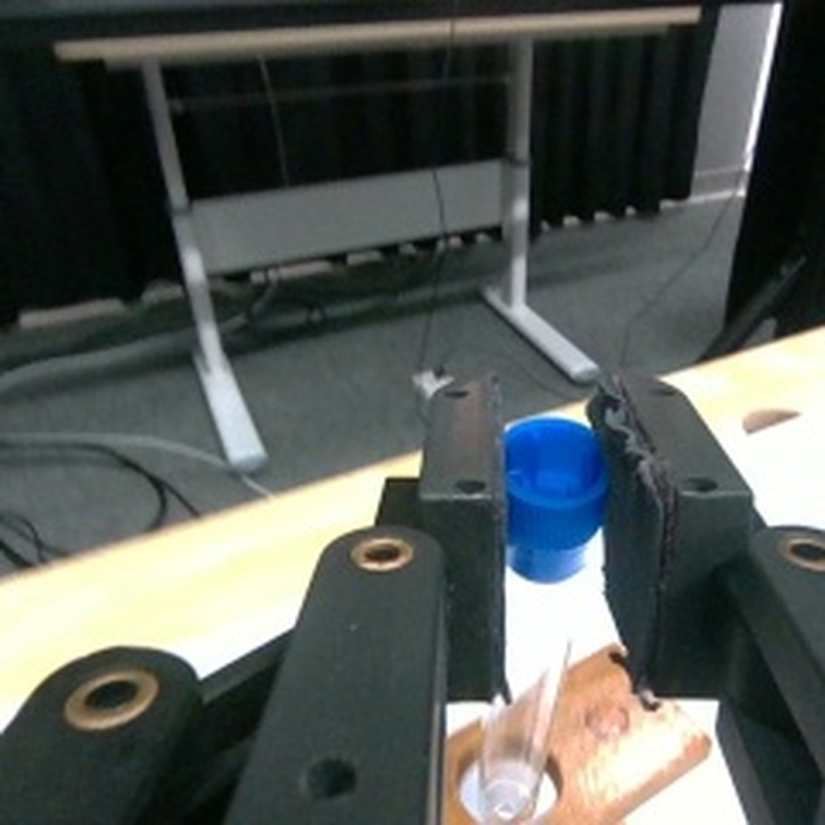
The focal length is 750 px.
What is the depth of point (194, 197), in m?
1.654
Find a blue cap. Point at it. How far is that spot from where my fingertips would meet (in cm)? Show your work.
Where the fingertips would meet: pixel (549, 456), depth ≈ 11.2 cm
Blue cap: pixel (555, 455), depth ≈ 9.2 cm
Ahead = object depth − fingertip depth = 9.2 − 11.2 = -2.0 cm
Right of the fingertips ≈ -0.1 cm
Down from the fingertips ≈ -0.1 cm
Distance = √(ahead² + right² + down²) = √((-2.0)² + (-0.1)² + (-0.1)²) = 2.0 cm
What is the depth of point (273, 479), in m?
1.343
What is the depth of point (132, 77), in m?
1.682
